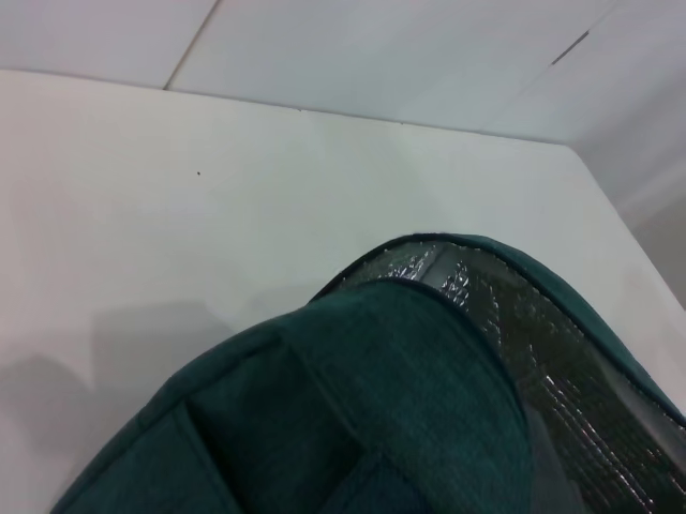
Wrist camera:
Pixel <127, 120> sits 16 in from the camera.
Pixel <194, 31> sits 16 in from the camera.
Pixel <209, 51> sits 17 in from the camera.
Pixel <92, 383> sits 12 in from the camera.
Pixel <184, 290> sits 14 in from the camera.
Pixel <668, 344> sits 29 in from the camera.
